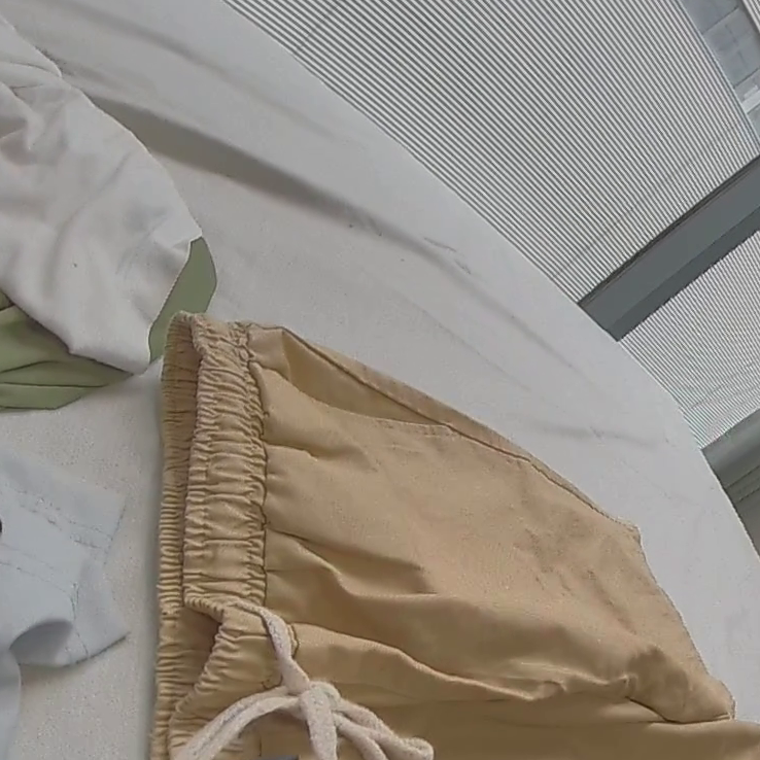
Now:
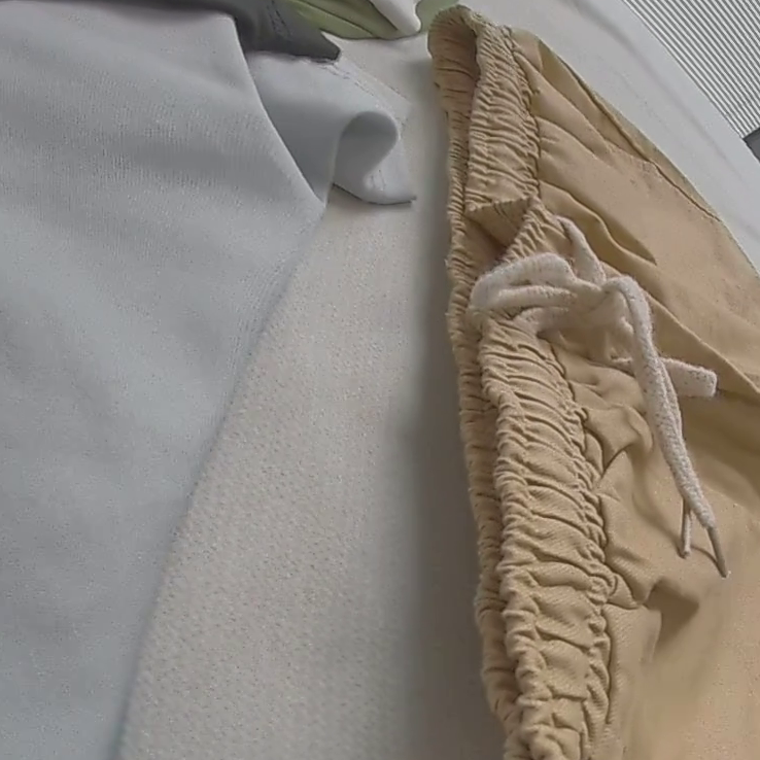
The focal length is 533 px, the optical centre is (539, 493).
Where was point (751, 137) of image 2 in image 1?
[589, 297]
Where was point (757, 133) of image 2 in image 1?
[597, 290]
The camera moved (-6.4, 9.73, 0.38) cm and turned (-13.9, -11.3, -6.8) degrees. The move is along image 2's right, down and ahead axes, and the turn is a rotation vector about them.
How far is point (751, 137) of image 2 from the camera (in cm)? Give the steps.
Match in image 1: (589, 297)
Lens distortion: too large to triangulate
Depth by eye ≈ 122.2 cm
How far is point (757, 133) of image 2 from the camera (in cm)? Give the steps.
Match in image 1: (597, 290)
Lens distortion: too large to triangulate
Depth by eye ≈ 120.8 cm
